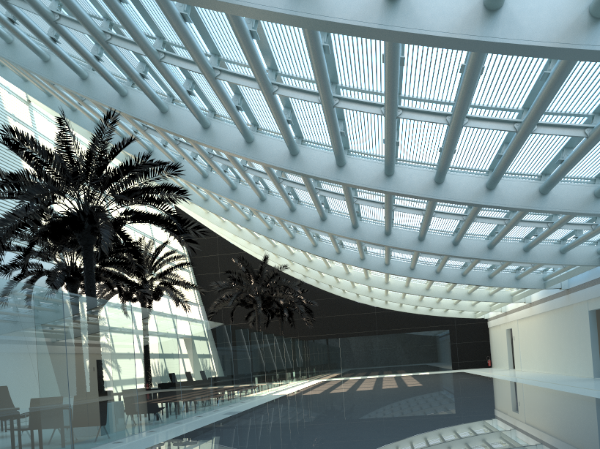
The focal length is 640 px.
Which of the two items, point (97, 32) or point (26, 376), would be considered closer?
point (26, 376)

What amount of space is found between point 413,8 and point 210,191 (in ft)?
44.3

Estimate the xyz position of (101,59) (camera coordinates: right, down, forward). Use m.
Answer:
(-3.68, -2.99, 12.54)

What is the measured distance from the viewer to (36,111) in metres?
28.4

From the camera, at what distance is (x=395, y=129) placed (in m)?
10.4

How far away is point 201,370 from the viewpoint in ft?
56.5

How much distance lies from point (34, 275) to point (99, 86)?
9077mm

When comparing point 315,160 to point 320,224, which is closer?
point 315,160

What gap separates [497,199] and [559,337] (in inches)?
595

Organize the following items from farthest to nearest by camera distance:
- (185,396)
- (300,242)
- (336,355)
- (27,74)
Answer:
1. (336,355)
2. (300,242)
3. (27,74)
4. (185,396)

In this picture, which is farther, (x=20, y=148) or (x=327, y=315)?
(x=327, y=315)

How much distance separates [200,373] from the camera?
17.1m

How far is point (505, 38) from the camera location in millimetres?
6583

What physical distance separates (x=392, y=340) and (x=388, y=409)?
2673 centimetres

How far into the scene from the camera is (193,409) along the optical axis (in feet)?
52.7

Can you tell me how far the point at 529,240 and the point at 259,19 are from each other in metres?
13.2

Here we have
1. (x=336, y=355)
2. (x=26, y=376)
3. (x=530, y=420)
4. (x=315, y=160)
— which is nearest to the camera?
(x=26, y=376)

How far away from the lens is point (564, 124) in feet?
31.3

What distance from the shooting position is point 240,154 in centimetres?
1328

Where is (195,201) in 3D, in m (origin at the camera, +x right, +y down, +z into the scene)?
(-4.19, -0.89, 26.12)

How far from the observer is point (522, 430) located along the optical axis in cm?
929

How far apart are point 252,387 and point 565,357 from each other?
12091mm

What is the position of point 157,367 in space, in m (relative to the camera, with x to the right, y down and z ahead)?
(-3.20, 3.17, 13.96)
